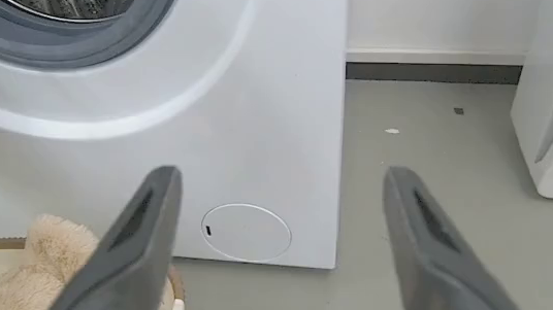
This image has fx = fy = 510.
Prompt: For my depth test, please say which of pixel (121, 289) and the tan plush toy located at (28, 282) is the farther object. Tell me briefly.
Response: The tan plush toy located at (28, 282), I'd say.

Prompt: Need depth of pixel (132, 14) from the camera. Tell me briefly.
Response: Close to 47.8 cm.

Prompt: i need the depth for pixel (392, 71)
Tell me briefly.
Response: 102.4 cm or so.

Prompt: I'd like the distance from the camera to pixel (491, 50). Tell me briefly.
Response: 96.8 cm, roughly.

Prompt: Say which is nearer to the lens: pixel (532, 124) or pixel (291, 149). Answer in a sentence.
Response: Pixel (291, 149) is closer.

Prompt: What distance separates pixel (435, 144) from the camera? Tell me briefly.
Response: Approximately 89.1 cm.

